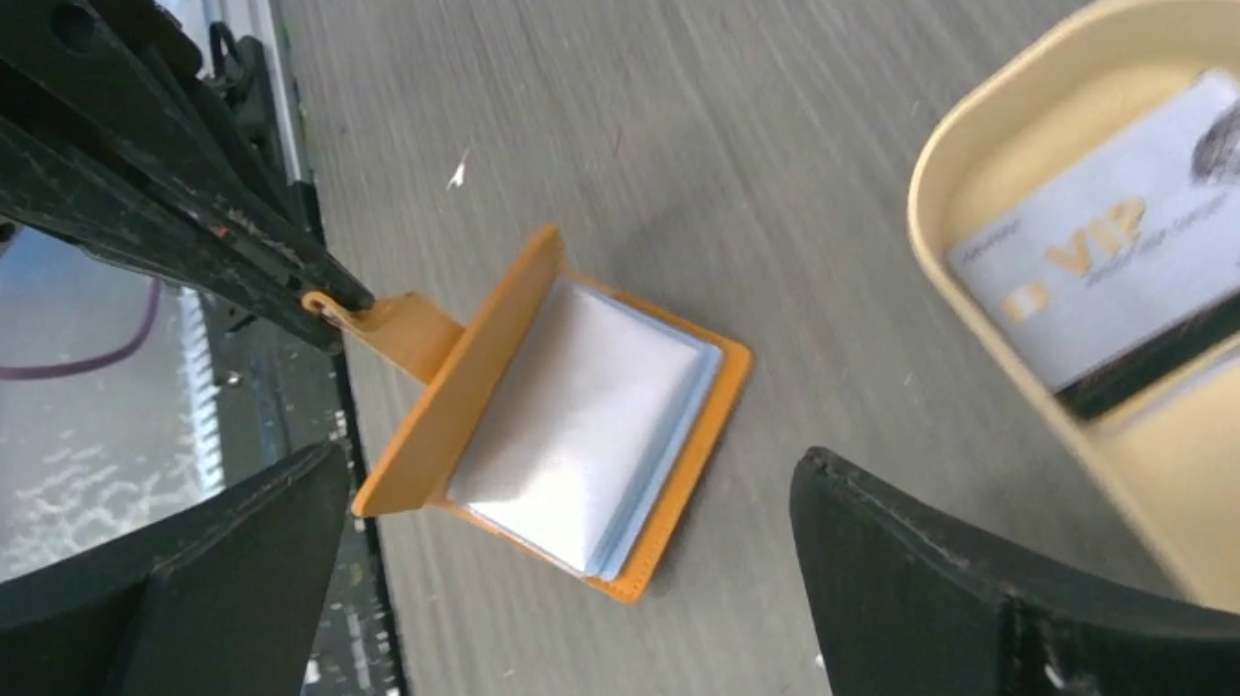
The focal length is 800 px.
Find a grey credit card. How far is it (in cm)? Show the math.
Location: (1202, 217)
Edges: (1100, 147), (1227, 334)
Size in the image = √((1227 − 1100)² + (334 − 147)²) = 226 px
True size ≈ 6.3 cm
Depth = focal length × true size / size in the image = 800 × 6.3 / 226 = 22.3 cm
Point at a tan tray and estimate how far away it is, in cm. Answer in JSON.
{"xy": [1222, 458], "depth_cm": 21.0}
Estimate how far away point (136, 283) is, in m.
0.564
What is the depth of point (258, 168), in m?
0.210
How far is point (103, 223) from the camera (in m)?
0.158
